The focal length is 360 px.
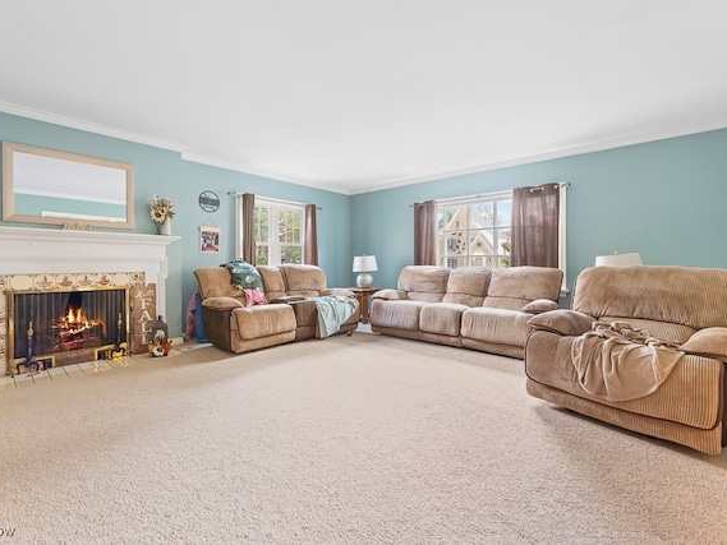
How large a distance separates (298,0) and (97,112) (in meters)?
2.72

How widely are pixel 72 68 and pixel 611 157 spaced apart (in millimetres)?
5492

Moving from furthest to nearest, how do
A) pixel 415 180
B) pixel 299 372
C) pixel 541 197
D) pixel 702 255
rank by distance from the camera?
pixel 415 180 → pixel 541 197 → pixel 702 255 → pixel 299 372

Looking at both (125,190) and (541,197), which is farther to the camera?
(541,197)

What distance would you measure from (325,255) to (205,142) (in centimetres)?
296

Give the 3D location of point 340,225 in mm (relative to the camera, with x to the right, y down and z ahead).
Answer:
(-460, -930, 7044)

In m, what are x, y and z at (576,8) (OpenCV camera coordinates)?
(1.23, -1.52, 2.11)

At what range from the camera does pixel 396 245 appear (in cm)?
648

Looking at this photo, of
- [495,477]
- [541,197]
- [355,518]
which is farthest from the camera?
[541,197]

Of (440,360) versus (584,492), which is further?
(440,360)

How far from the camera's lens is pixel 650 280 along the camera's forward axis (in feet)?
9.48

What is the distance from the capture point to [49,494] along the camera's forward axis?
152cm

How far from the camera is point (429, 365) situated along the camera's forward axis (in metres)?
3.59

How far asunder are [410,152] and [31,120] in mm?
4153

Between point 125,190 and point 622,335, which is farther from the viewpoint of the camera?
point 125,190

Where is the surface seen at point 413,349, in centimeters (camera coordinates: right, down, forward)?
(59, 91, 427)

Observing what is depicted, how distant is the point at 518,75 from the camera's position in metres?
2.86

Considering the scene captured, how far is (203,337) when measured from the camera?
4.57 m

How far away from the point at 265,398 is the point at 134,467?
1.01 m

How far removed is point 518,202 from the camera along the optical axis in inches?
198

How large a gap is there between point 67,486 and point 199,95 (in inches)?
117

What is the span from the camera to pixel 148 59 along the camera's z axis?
2.56 meters

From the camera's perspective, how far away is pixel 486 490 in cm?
160
